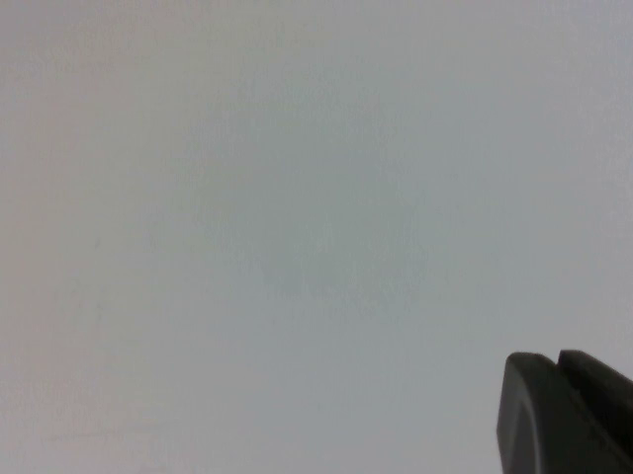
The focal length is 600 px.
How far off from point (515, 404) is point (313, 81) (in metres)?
0.371

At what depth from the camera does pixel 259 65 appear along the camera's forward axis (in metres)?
0.446

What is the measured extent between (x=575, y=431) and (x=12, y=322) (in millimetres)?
454

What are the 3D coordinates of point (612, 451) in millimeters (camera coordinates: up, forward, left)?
(-28, 80, -39)

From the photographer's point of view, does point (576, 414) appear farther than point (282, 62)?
No

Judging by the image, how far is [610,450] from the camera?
0.262ft

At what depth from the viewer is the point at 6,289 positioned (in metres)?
0.452

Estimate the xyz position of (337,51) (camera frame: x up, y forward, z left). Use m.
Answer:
(0.141, 0.445, -0.014)

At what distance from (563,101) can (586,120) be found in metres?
0.022

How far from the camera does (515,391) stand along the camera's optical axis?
108mm

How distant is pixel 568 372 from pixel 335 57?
37.7cm

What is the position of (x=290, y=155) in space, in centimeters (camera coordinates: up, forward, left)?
(6.5, 44.6, 2.1)

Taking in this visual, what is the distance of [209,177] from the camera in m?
0.448

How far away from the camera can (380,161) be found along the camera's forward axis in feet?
1.457

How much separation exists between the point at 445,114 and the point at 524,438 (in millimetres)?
371

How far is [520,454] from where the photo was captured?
0.103m

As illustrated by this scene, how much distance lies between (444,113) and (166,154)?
0.681 ft

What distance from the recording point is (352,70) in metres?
0.444

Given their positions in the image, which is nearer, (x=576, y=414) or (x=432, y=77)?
(x=576, y=414)

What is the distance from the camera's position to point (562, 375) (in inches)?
4.03
